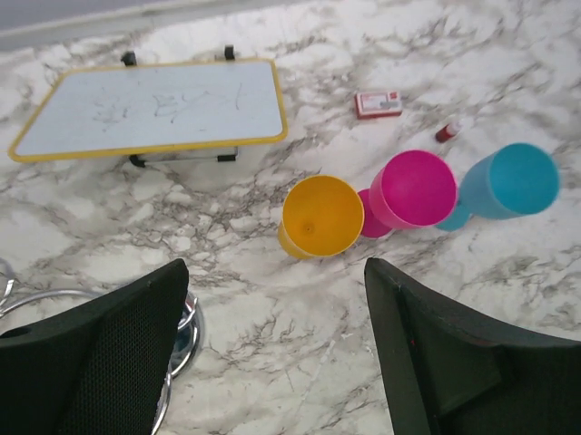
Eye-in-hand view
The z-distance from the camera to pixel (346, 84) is fifty-six centimetres.
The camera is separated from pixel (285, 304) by fifty centimetres.
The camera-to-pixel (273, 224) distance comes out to fifty-two centimetres.
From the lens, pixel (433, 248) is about fifty-three centimetres away.
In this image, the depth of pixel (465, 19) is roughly sixty centimetres.
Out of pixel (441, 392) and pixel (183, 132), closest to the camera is pixel (441, 392).
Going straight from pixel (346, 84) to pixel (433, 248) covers twenty-nine centimetres.
